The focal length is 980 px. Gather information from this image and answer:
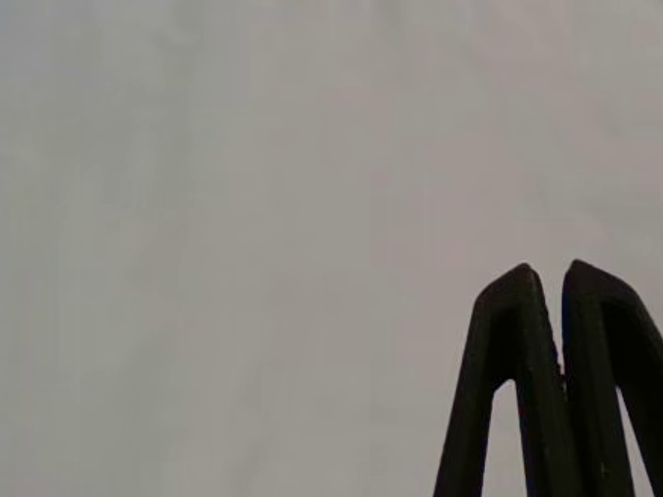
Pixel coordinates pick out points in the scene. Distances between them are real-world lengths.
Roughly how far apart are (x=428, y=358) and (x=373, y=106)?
0.16 meters

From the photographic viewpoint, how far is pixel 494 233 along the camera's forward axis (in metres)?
0.55

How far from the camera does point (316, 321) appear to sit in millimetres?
535

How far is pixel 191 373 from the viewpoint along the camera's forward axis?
52.4 cm

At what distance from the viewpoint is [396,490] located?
0.48m

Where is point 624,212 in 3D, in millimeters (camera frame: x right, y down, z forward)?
(168, -22, 550)

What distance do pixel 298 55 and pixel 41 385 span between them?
0.24m

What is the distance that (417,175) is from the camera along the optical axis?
1.878ft

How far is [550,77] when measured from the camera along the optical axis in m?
0.60

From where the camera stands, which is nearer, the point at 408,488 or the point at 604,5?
the point at 408,488

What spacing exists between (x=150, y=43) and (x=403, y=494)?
0.32m

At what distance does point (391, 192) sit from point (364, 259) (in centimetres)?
4.4

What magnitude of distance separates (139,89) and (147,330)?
0.500 ft

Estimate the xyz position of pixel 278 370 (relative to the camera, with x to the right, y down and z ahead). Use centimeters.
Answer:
(-2.7, 6.4, 52.1)

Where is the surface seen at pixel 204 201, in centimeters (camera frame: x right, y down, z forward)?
(-7.0, -2.6, 57.4)

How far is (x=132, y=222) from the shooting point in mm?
571

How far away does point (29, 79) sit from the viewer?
0.61 meters

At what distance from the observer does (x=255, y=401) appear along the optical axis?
20.19 inches

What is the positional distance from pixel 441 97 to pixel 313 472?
0.786 feet
